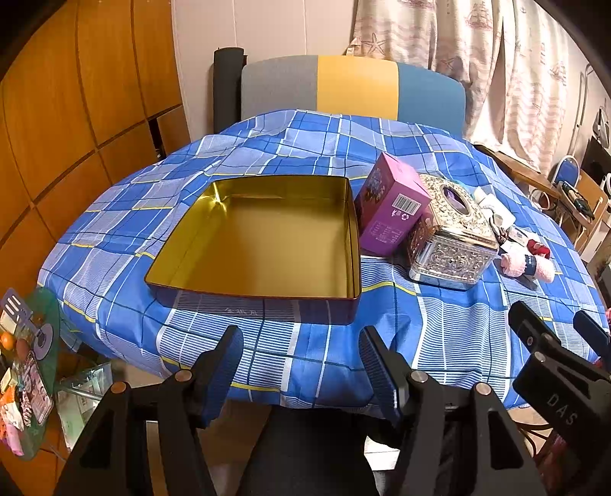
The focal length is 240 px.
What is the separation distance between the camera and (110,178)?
74.0cm

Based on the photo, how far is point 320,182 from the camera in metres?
0.428

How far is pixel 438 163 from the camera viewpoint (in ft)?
2.044

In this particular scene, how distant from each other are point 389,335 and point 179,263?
32.6 centimetres

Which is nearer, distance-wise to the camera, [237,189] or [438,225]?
[438,225]

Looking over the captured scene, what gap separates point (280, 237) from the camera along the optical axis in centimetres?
38.1

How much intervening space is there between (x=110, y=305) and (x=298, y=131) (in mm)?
724

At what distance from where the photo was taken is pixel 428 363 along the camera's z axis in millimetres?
227

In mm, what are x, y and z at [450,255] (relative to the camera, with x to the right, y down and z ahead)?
(194, -14, 259)

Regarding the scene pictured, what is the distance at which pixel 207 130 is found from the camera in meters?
1.287

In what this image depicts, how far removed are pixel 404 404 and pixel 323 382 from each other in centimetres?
18.9

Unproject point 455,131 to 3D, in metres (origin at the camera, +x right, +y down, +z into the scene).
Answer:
(0.772, -0.675, 0.837)

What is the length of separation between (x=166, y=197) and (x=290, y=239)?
38.4cm

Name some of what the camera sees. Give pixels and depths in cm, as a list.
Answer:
- empty gold tin (264,244): 37.2 cm
- blue checked tablecloth (439,328): 25.8 cm

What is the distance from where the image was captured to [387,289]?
0.284 meters

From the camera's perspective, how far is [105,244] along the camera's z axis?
40.9 cm

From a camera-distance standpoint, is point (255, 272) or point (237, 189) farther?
point (237, 189)

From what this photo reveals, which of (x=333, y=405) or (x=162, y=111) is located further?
(x=162, y=111)
